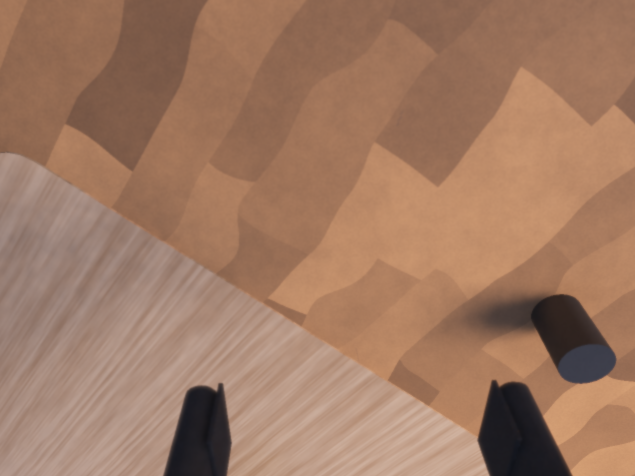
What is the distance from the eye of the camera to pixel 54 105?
0.511 feet

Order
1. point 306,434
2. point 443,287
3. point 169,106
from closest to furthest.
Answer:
point 169,106, point 443,287, point 306,434

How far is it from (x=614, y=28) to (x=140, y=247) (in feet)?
0.560

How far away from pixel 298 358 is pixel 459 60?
0.134m

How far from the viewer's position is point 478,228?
17.6 centimetres

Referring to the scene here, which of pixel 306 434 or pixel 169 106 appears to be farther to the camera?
pixel 306 434

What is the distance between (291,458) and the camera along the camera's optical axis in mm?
248

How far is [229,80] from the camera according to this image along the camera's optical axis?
0.150 metres

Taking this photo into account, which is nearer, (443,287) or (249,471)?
(443,287)

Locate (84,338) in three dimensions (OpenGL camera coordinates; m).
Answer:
(-0.100, -0.043, -0.209)

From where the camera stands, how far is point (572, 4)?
5.38 inches

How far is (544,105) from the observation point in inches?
5.98

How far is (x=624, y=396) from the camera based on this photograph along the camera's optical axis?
0.218m

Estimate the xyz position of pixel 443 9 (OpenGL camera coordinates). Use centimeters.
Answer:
(3.6, 6.5, -13.8)

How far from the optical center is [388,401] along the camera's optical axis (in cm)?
22.3

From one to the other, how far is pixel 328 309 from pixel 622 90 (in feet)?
0.410
